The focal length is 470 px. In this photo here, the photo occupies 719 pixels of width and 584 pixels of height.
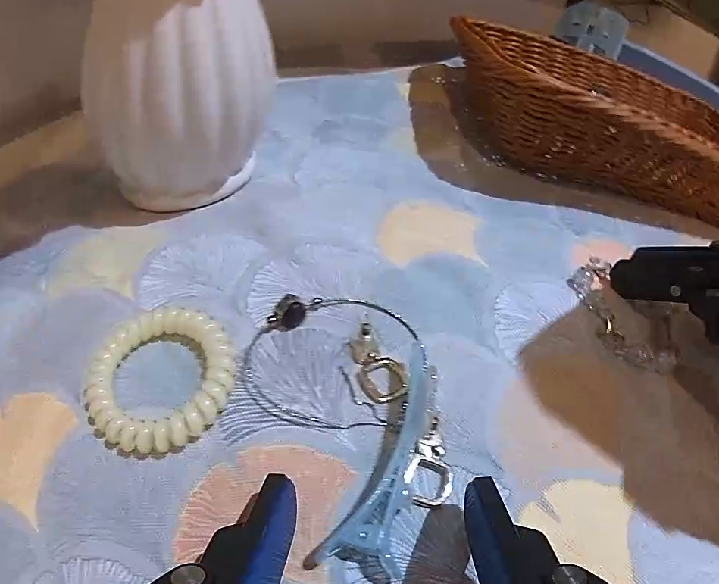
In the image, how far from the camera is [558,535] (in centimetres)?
11.6

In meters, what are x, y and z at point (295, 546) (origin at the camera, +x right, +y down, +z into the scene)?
(-0.018, 0.067, 0.111)

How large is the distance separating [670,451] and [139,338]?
0.200 metres

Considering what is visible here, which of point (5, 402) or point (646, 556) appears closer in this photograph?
point (646, 556)

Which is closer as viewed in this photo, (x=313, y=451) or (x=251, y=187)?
(x=313, y=451)

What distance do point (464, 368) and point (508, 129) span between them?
0.541 ft

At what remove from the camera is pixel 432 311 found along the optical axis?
0.177 metres

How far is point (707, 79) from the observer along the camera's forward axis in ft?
3.746

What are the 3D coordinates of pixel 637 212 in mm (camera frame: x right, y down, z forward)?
(174, -57, 258)

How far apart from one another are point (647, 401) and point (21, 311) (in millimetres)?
259

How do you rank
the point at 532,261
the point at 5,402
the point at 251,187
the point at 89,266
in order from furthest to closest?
the point at 251,187 → the point at 532,261 → the point at 89,266 → the point at 5,402

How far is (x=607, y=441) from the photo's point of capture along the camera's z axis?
0.461 ft

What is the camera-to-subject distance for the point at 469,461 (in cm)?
13.3

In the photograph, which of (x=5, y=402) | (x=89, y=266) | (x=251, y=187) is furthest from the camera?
(x=251, y=187)

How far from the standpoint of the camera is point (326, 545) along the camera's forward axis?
0.367 feet

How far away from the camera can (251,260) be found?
0.623 ft

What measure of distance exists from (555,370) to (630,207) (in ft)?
0.545

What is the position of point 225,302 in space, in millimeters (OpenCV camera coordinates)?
(-51, 3, 172)

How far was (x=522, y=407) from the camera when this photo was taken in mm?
149

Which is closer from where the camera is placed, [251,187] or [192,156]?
[192,156]

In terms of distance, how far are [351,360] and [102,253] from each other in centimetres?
12.5

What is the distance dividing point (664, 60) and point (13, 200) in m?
0.618

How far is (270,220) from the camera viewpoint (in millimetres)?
211
